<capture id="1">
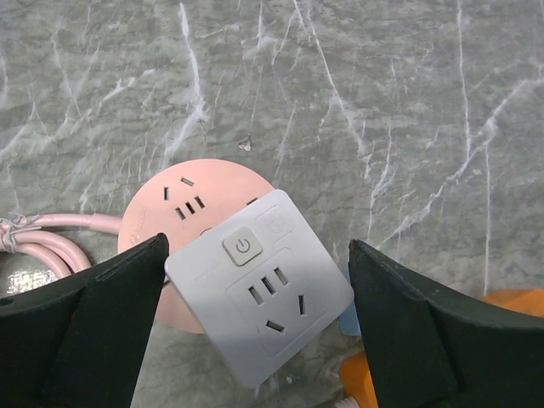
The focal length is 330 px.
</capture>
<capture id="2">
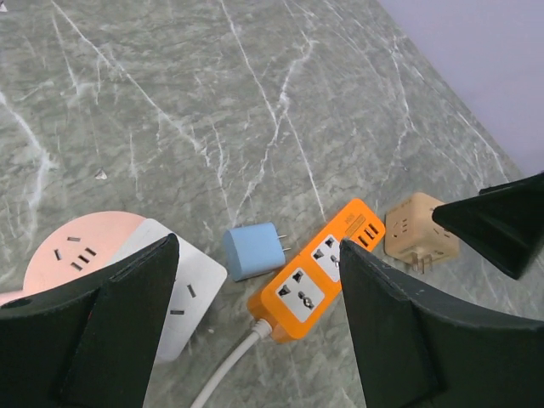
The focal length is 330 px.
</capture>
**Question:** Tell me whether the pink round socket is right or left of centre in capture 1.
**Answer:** left

